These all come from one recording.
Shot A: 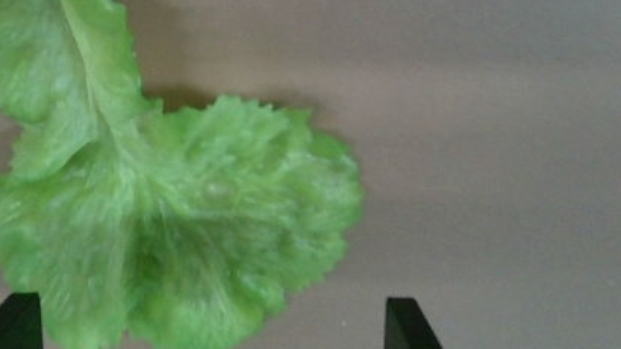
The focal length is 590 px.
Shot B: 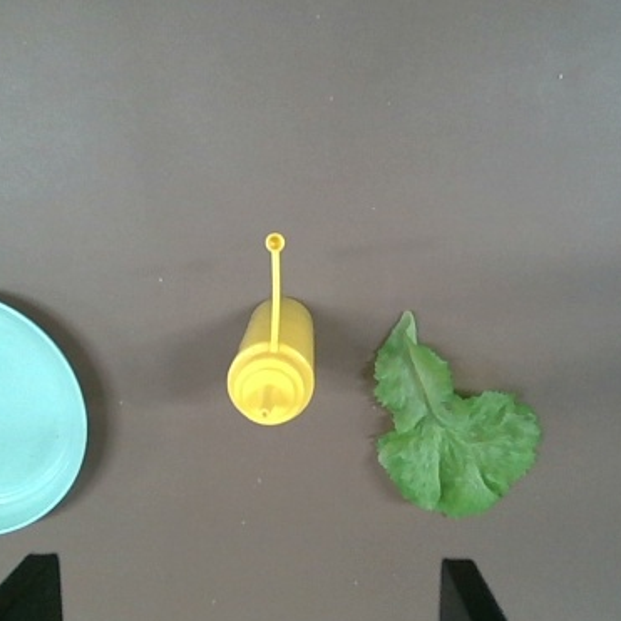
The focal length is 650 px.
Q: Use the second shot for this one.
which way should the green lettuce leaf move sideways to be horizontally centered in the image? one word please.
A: left
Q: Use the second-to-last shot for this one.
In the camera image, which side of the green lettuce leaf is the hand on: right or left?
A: right
